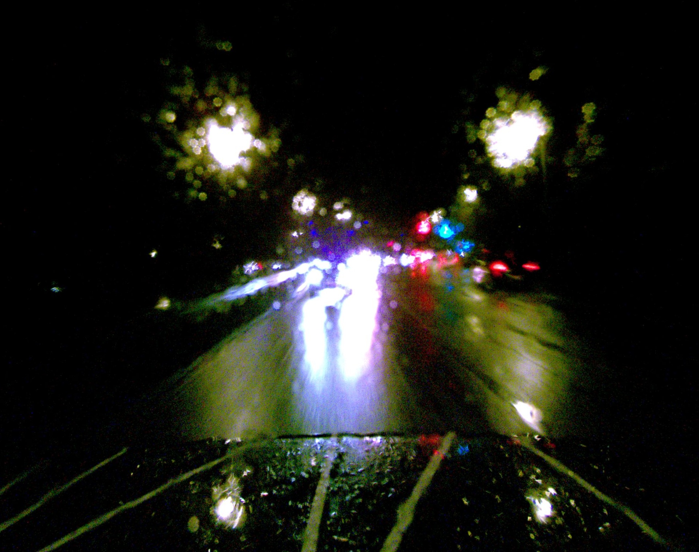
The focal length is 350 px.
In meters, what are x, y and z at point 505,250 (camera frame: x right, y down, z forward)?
(16.79, -2.72, 38.06)

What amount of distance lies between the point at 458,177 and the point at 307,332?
120ft

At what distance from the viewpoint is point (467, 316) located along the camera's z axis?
908 cm

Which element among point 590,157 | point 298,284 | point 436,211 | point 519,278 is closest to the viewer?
point 519,278

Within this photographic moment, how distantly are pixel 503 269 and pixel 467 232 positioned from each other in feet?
148

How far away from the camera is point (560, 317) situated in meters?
22.4

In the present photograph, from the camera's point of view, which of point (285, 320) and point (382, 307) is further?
point (382, 307)

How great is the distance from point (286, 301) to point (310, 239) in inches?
1214

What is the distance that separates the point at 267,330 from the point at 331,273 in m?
5.93

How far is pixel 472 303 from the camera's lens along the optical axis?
37.3ft

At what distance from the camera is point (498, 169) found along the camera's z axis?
32460 mm

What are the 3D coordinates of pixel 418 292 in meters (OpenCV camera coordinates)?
(2.90, 0.70, 14.74)

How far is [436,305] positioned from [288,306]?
186 inches

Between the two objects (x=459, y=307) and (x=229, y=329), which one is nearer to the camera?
(x=229, y=329)

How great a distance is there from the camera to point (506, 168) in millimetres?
32855

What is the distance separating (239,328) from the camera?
24.1ft

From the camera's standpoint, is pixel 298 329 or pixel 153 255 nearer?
pixel 298 329

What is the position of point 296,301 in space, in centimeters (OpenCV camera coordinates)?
(-191, 93, 1249)

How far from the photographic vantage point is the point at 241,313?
29.7 ft

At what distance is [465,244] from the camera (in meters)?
56.4

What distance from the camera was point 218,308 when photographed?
717 cm

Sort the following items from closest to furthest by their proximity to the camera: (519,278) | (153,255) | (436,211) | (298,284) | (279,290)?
1. (153,255)
2. (519,278)
3. (279,290)
4. (298,284)
5. (436,211)

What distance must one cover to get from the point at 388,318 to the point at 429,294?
5556 millimetres
